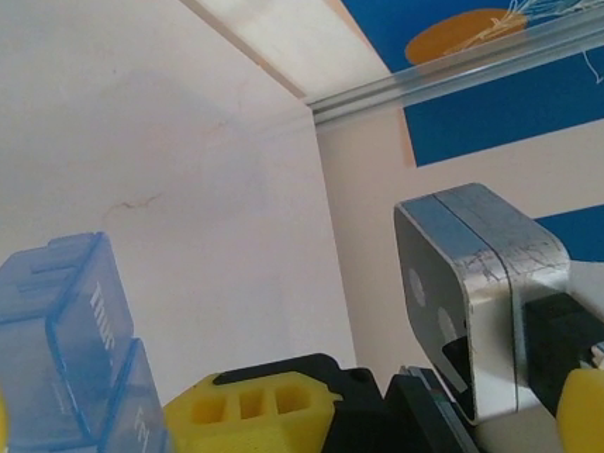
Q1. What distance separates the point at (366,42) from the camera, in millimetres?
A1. 721 millimetres

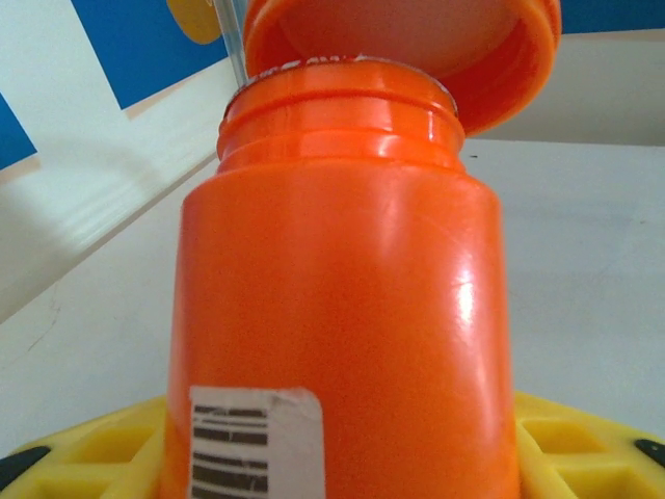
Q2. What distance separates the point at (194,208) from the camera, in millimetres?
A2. 60 millimetres

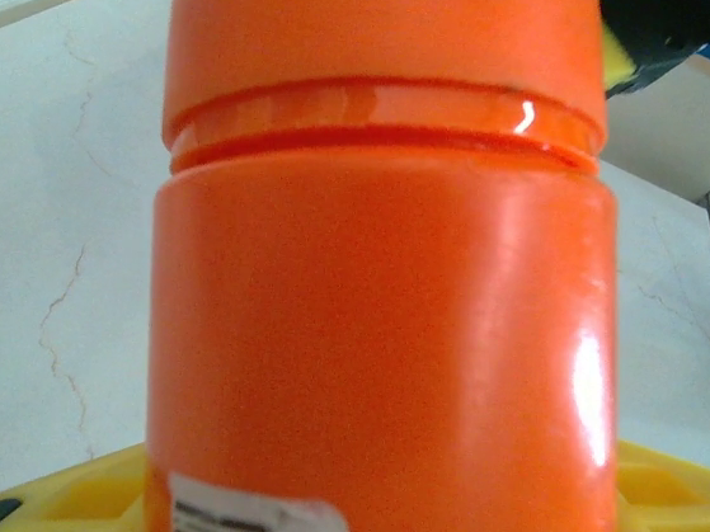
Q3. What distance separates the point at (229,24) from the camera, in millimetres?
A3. 58 millimetres

